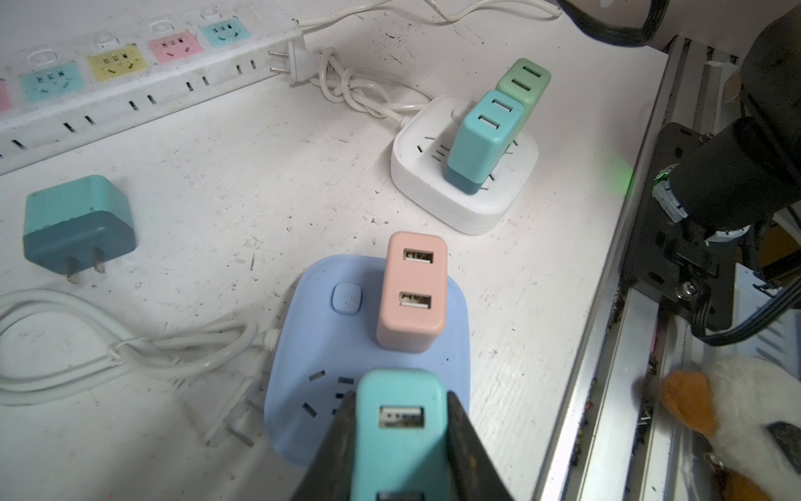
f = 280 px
Prompt: The teal plug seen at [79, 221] is fixed. To meet it, should the pink adapter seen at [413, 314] go farther from the camera or closer to the camera? Reply with one of those two words.
Response: Farther

Prompt: In the picture, would the blue socket block seen at [485, 134] be moved right or left to get to the teal plug?
Response: Left

Prompt: relative to the teal plug, is the pink adapter left or right in the picture?
Response: Right

Prompt: When the blue socket block seen at [485, 134] is moved over to the pink adapter, does it end up farther from the camera or closer to it?
Response: Closer

Prompt: If someone slid the pink adapter over to the teal plug, would it travel up or down in the frame?
Response: Up

Prompt: Quick one: the blue socket block seen at [485, 134] narrower than 60 millimeters? Answer yes or no.
Response: Yes

